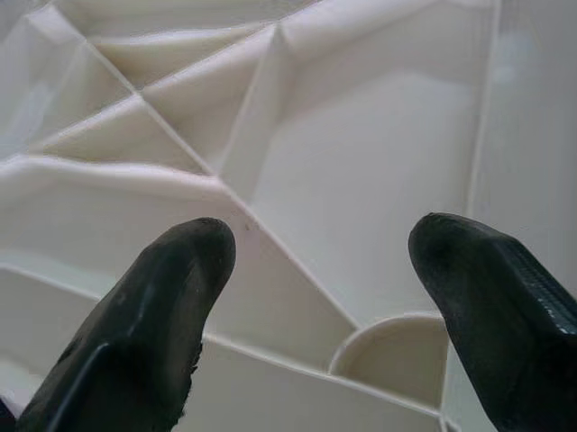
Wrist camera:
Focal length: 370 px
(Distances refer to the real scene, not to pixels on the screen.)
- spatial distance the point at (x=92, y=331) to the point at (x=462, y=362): 3 inches
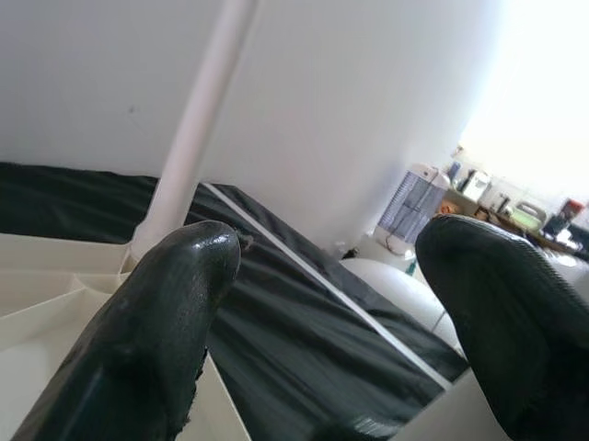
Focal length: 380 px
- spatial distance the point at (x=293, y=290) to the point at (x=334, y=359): 7 inches
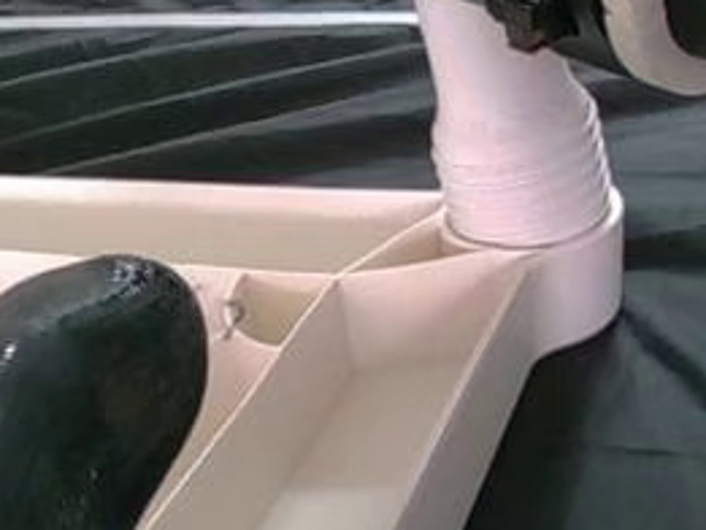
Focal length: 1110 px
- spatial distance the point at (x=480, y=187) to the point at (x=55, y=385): 10 inches
